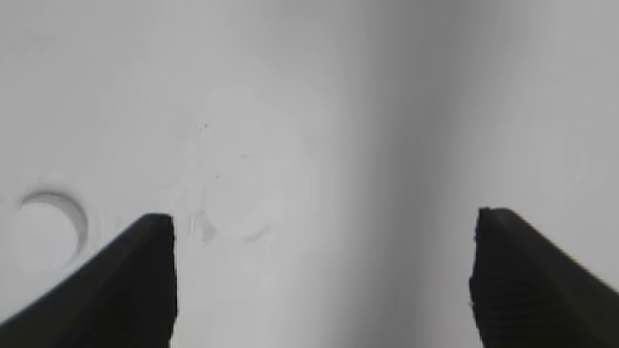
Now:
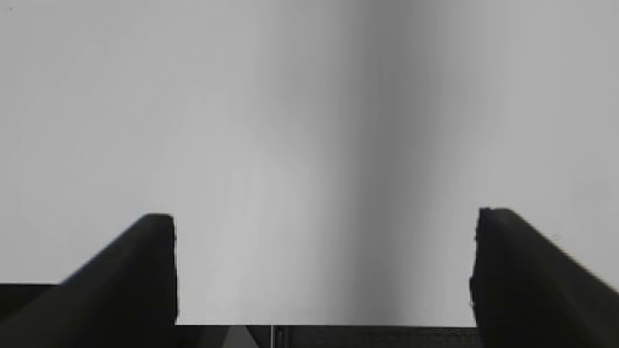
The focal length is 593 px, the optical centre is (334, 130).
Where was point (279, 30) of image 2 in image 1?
[279, 313]
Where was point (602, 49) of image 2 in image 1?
out of view
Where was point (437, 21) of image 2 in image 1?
[452, 311]
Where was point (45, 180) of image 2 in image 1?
out of view
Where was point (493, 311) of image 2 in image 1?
on the gripper
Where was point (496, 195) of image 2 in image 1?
out of view
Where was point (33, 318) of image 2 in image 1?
on the gripper
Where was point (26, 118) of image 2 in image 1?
out of view
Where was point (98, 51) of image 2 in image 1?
hidden
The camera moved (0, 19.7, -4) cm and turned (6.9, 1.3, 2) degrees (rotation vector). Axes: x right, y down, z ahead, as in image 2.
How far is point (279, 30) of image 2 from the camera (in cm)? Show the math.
Match in image 1: (279, 313)
Lens distortion: small
With the camera's turn undone = (279, 313) rotated by (-6.9, -1.3, -2) degrees = (271, 397)
Disparity in y = 397 - 30 = 367 px
Pixels from centre = 397 - 130 = 267 px
Depth = (focal length * move down - pixels from centre * move ahead) / disparity = (593 * 19.7 - 267 * (-4)) / 367 = (11682.1 - (-1068)) / 367 = 12750.1 / 367 = 34.7 cm
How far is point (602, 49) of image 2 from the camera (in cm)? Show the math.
Match in image 1: out of view, so can't triangulate
Depth by eye ~ 35.0 cm
